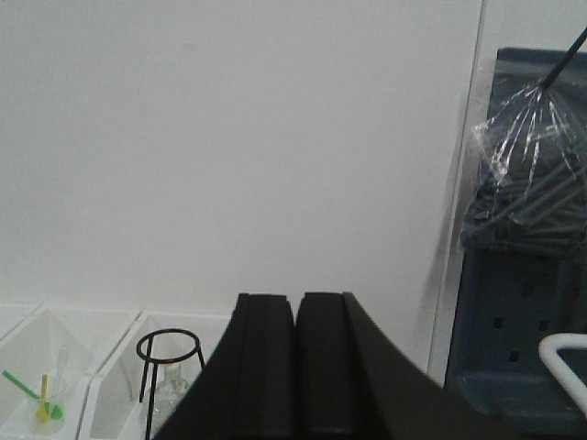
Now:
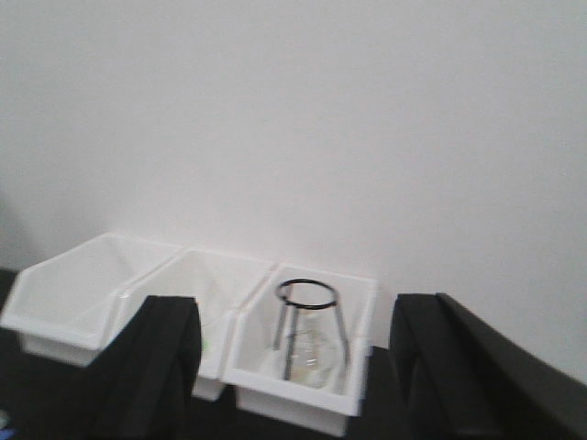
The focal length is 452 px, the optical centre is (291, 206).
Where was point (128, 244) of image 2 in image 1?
out of view
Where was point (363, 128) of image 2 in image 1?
[215, 179]
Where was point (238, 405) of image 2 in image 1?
out of view
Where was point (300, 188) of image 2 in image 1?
[158, 237]
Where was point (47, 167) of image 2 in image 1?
out of view
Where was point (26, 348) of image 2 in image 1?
out of view
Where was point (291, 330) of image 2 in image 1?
[151, 385]
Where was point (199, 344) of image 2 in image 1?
on the gripper
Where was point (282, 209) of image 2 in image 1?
[142, 259]
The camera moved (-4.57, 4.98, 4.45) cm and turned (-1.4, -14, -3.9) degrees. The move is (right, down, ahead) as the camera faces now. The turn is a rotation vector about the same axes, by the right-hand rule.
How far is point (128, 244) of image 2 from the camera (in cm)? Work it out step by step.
Same point in image 1: out of view, so can't triangulate
Depth: about 79.0 cm
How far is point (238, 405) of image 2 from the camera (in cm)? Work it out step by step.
Same point in image 1: out of view, so can't triangulate
Depth: about 55.9 cm
